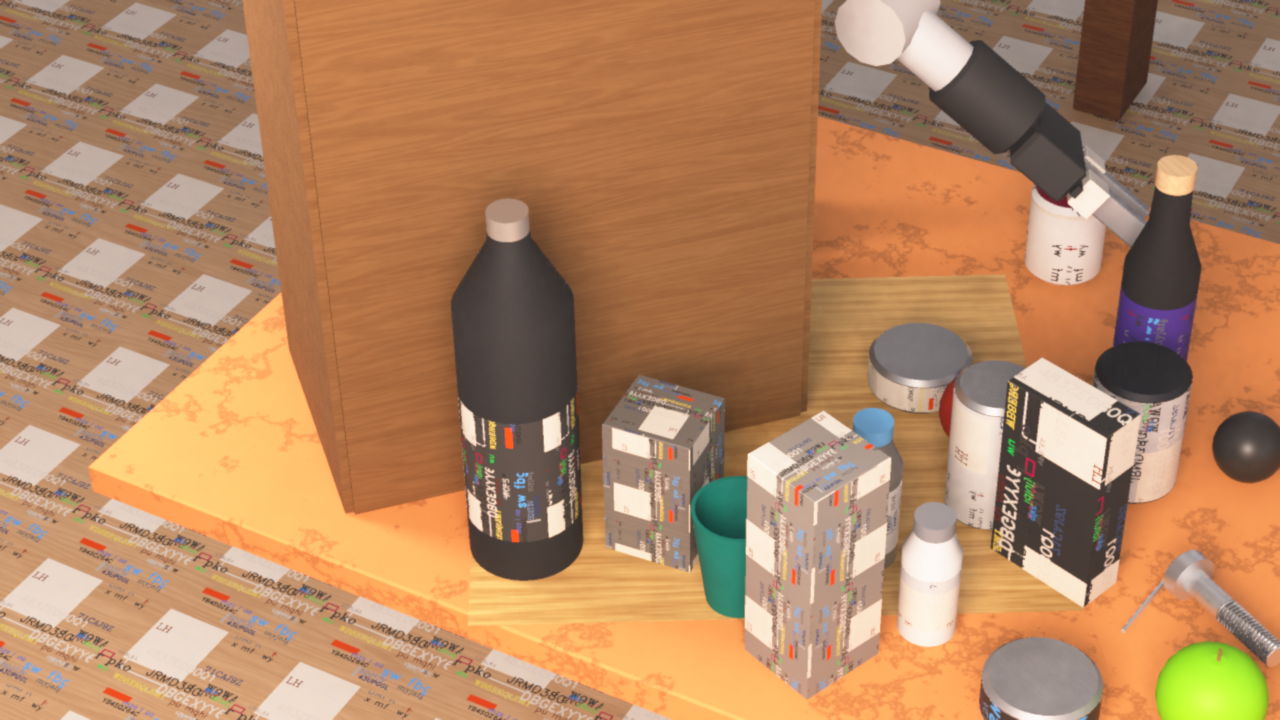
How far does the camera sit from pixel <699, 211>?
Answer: 1.83 m.
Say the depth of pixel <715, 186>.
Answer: 1.82 m.
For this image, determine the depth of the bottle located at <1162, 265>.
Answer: 1.88 m.
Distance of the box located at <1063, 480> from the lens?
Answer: 1.76 m.
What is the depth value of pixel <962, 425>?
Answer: 1.82 m.
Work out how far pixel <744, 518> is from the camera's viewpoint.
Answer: 1.81 m.
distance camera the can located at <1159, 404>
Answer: 1.83 m.
